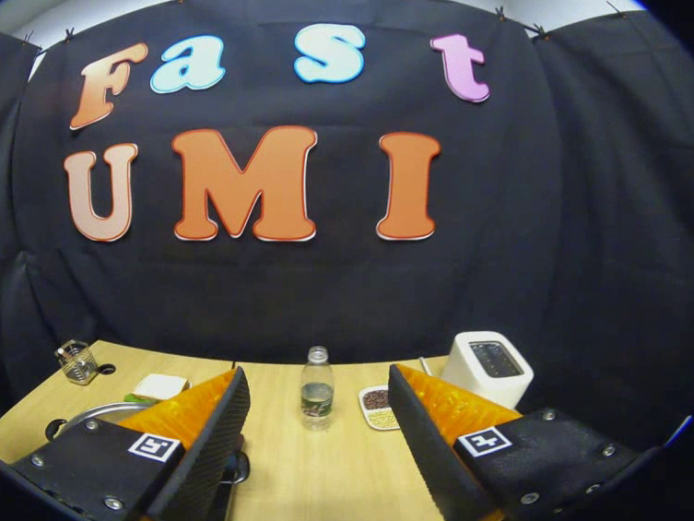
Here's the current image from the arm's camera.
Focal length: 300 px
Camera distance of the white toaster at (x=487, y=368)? I'd say 0.442 meters.
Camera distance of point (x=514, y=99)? I'd say 0.708 meters.
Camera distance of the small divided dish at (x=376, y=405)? I'd say 0.539 meters.
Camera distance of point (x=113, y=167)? I'd say 0.564 meters.
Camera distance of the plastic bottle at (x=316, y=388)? I'd say 0.435 meters.
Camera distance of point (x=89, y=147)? I'd say 0.536 meters.
